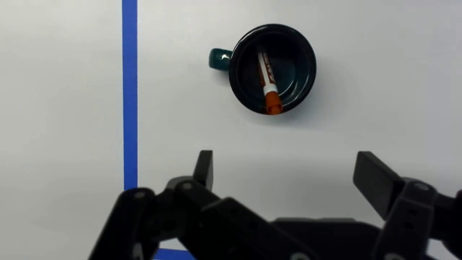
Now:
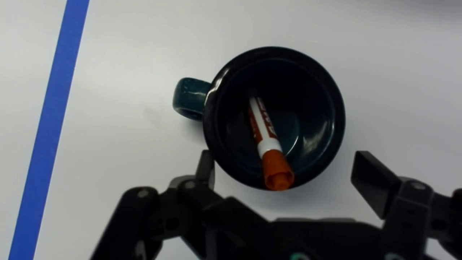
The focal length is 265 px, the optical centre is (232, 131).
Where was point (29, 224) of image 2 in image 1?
[127, 141]
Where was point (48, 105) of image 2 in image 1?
[125, 65]
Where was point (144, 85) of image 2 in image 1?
[186, 46]
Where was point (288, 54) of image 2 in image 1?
[281, 29]
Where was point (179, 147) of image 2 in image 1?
[214, 89]
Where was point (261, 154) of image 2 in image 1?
[265, 93]
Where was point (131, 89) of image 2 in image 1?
[177, 50]
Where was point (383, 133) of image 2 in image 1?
[359, 71]
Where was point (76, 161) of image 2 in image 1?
[149, 102]
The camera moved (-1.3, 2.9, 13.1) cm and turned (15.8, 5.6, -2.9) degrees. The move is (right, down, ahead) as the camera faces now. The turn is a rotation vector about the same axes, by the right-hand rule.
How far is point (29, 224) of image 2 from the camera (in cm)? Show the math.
In image 1: (127, 141)
Lens distortion: small
With the camera's turn undone = (127, 141) rotated by (-15.8, -5.6, 2.9) degrees = (87, 213)
Shift in x = 87 - 29 = 58 px
Pixels from centre = 87 - 232 = -145 px
Depth = (focal length × move right - pixels from centre × move ahead) / shift = (265 × (-1.3) - (-145) × 13.1) / 58 = (-344.5 - (-1899.5)) / 58 = 1555 / 58 = 26.8 cm
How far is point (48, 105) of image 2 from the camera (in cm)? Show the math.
In image 1: (125, 65)
Lens distortion: small
With the camera's turn undone = (125, 65) rotated by (-15.8, -5.6, 2.9) degrees = (99, 132)
Shift in x = 99 - 48 = 51 px
Pixels from centre = 99 - 232 = -133 px
Depth = (focal length × move right - pixels from centre × move ahead) / shift = (265 × (-1.3) - (-133) × 13.1) / 51 = (-344.5 - (-1742.3)) / 51 = 1397.8 / 51 = 27.4 cm
